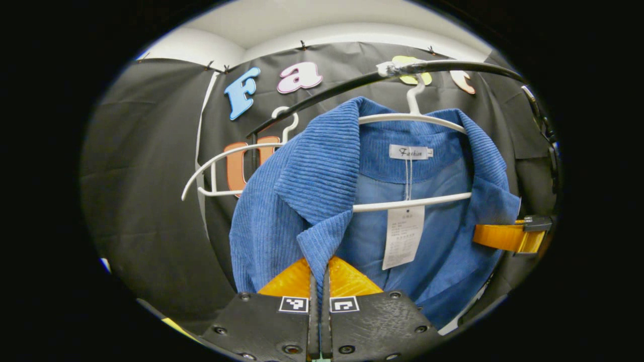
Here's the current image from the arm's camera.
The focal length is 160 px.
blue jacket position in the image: (302, 201)
